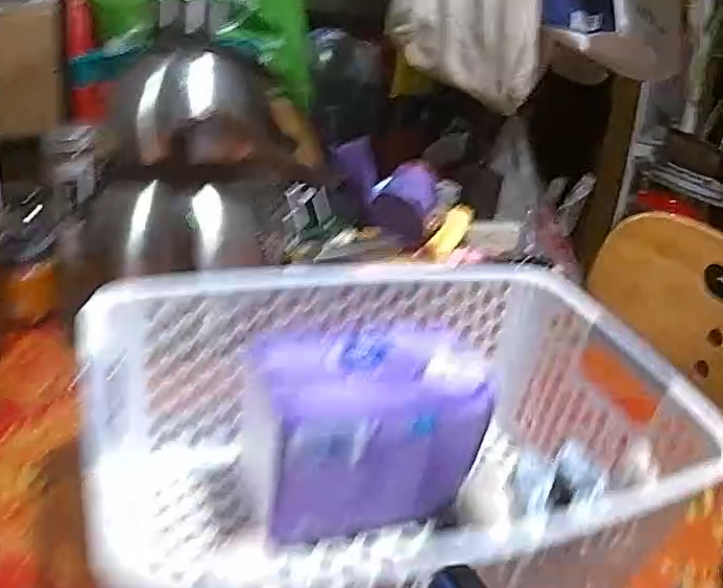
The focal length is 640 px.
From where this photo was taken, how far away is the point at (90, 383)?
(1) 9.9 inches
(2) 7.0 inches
(1)
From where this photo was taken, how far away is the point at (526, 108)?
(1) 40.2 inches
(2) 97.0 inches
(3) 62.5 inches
(1)
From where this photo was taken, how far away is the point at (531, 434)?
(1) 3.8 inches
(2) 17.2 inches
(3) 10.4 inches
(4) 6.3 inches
(2)
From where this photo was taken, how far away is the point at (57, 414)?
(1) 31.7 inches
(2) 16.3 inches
(2)
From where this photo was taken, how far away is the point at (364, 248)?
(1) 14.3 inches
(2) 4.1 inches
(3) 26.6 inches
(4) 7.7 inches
(3)
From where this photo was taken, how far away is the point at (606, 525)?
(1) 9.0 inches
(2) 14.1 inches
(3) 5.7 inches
(1)
